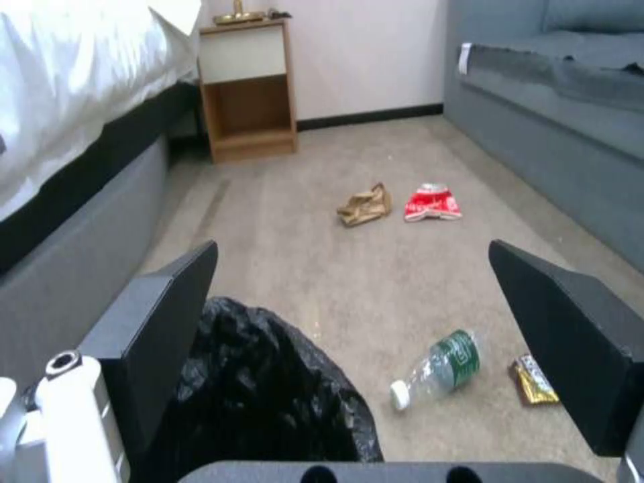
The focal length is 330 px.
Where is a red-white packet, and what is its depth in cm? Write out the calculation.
Position in the image: (433, 202)
Endpoints: (406, 203), (455, 200)
Size in the image = sqrt((455 - 406)^2 + (203 - 200)^2) = 49 px
Actual size: about 14.8 cm
Distance from the camera = focal length * actual size / size in the image = 330 * 14.8 / 49 = 99.7 cm
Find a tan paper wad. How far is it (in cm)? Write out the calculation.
Position in the image: (363, 206)
Endpoints: (340, 219), (390, 195)
Size in the image = sqrt((390 - 340)^2 + (219 - 195)^2) = 55 px
Actual size: about 16.9 cm
Distance from the camera = focal length * actual size / size in the image = 330 * 16.9 / 55 = 101.4 cm
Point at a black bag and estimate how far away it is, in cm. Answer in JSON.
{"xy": [269, 395], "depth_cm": 27.1}
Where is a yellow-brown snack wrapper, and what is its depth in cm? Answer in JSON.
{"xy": [532, 381], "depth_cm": 53.1}
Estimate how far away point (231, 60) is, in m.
1.39
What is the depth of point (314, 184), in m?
1.27
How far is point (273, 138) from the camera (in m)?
1.55
